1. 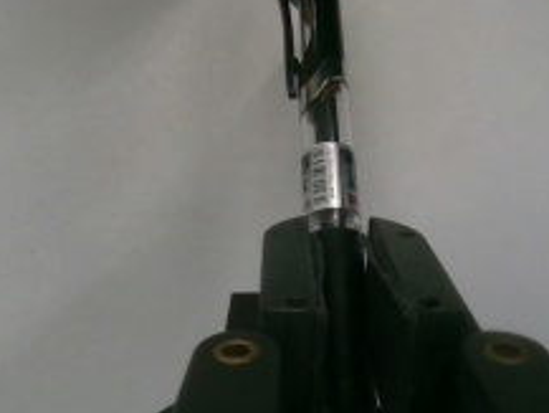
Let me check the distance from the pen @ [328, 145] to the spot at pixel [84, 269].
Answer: Around 8.2 centimeters.
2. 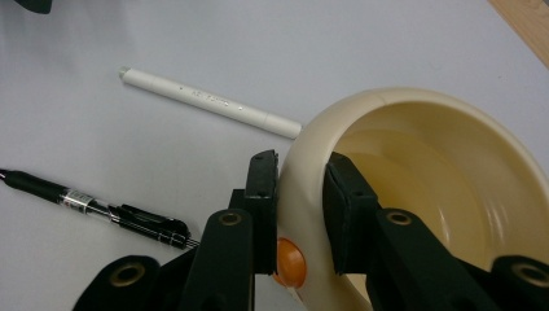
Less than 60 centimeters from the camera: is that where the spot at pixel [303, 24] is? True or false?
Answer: True.
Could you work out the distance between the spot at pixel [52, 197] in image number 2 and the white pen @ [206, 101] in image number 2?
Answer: Around 11.5 centimeters.
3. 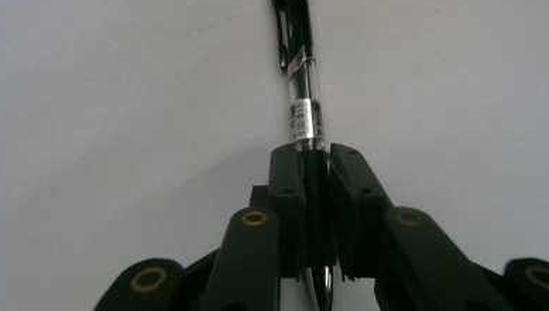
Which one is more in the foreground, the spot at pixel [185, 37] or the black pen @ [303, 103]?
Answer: The black pen @ [303, 103].
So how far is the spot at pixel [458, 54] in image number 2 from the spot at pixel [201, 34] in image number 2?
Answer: Around 23.1 centimeters.
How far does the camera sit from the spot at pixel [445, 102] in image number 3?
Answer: Around 12.9 centimeters.
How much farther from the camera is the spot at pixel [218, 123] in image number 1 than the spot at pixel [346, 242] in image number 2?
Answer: 9.6 centimeters.
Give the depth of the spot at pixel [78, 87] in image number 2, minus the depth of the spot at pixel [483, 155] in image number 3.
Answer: 9.3 centimeters.
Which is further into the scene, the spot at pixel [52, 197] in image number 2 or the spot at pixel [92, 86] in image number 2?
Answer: The spot at pixel [92, 86] in image number 2.
